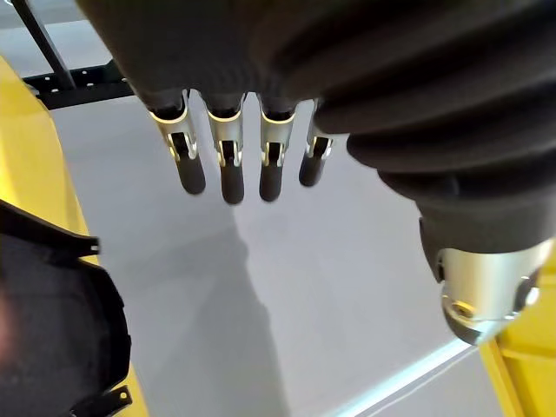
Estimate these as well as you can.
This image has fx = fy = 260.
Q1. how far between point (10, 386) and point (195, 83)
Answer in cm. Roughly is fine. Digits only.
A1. 18

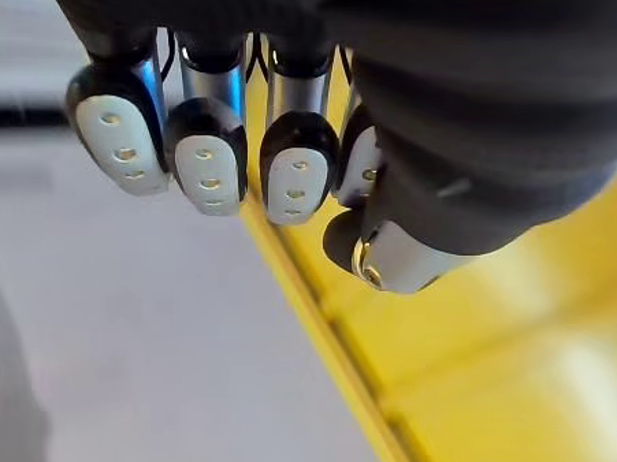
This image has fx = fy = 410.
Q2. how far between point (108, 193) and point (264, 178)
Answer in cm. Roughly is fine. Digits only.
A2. 89

